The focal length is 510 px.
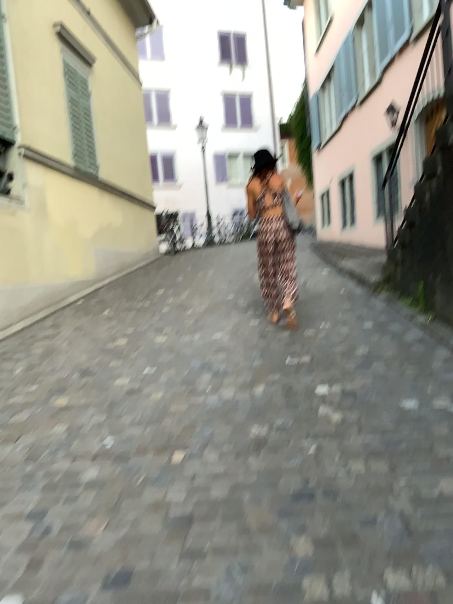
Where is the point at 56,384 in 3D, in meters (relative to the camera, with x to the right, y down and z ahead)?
(-1.21, 0.64, 3.62)

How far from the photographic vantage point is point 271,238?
477cm

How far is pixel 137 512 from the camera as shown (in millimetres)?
2098

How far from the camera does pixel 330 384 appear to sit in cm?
335

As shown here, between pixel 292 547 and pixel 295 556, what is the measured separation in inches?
1.7

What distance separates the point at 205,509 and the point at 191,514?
2.5 inches

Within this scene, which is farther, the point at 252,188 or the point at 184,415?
the point at 252,188

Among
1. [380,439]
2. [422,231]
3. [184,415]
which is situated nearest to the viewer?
[380,439]

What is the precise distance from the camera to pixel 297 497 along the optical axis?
2.15 m

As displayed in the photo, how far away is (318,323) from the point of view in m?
4.56

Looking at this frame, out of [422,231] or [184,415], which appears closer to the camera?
[184,415]

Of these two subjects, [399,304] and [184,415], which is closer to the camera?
[184,415]

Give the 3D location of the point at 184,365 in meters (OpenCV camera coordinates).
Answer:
(-0.32, 0.54, 3.91)

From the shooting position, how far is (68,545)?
6.28 feet

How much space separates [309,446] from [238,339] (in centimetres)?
197

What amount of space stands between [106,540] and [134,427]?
97cm

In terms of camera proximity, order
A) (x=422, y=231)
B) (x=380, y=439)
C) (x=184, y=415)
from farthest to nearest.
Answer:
(x=422, y=231), (x=184, y=415), (x=380, y=439)

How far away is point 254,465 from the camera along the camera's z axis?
2.43 metres

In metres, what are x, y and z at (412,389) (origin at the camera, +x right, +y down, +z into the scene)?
(1.16, 0.58, 3.12)

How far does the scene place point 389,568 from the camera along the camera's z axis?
174 cm

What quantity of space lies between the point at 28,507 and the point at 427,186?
12.9 ft

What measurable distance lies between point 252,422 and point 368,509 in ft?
3.08

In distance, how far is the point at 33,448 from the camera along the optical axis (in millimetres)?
2676
